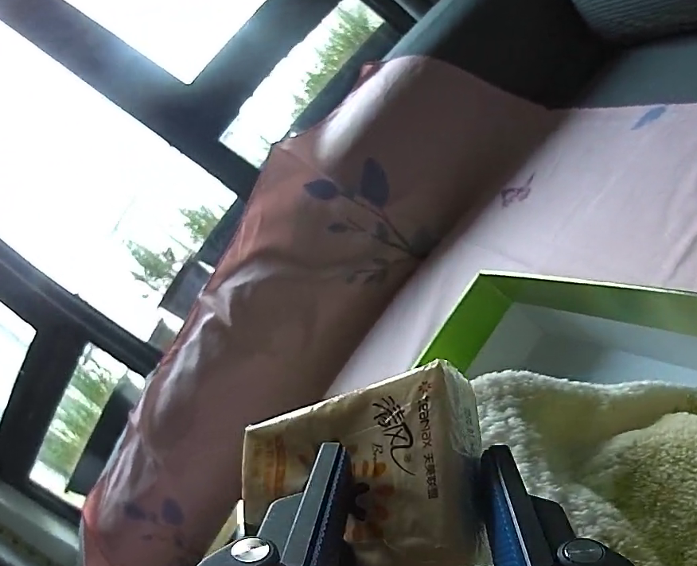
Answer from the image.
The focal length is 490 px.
[INFO] 3D distance between the surface at (x=34, y=295) and the surface at (x=85, y=94): 575 mm
[INFO] the surface at (x=34, y=295)-the surface at (x=184, y=333) closer to camera: The surface at (x=184, y=333)
[INFO] the surface at (x=85, y=94) depth from viewpoint: 1183 mm
[INFO] greater camera distance (the surface at (x=587, y=240), the surface at (x=43, y=529)): The surface at (x=43, y=529)
[INFO] farther item, the surface at (x=146, y=536) vs the surface at (x=255, y=147): The surface at (x=255, y=147)
